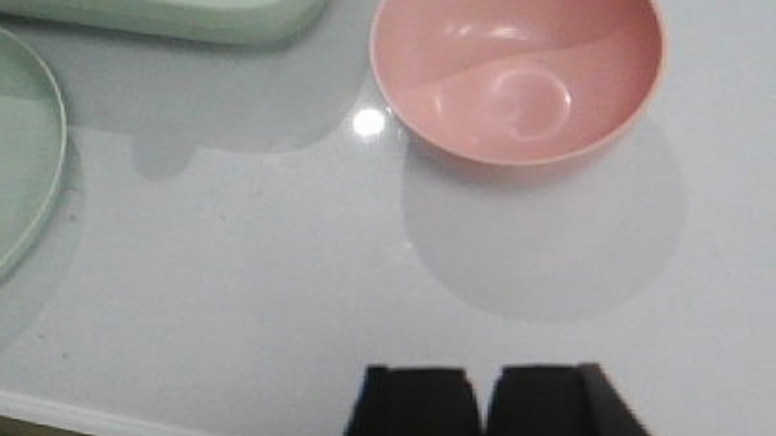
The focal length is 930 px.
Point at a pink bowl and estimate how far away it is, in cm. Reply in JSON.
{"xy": [520, 40], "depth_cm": 47.5}
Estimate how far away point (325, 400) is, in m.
0.404
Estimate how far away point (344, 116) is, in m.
0.475
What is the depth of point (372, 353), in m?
0.413
